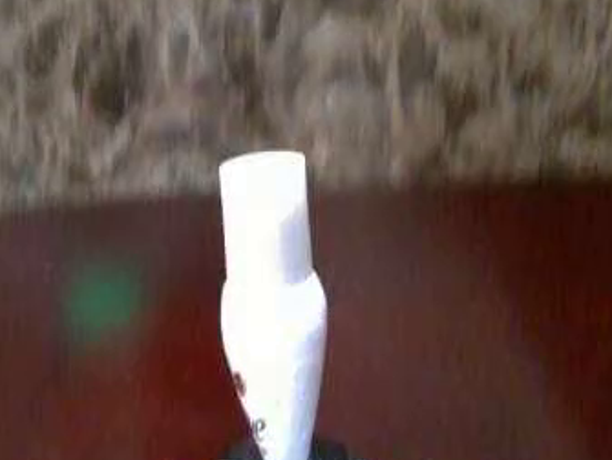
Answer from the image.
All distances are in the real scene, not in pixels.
Straight-line distance, the spot at pixel (280, 439) to the spot at pixel (238, 280): 1.7 in.
Comparing how far the spot at pixel (324, 170) and the small white tube at (271, 318) are from the camera, the farther is the spot at pixel (324, 170).
From the viewpoint of this photo, the spot at pixel (280, 439) is 8.1 in away.
From where the picture was taken, the spot at pixel (238, 280) is about 8.0 in away.
In camera coordinates, the spot at pixel (247, 198) has a depth of 7.9 in.
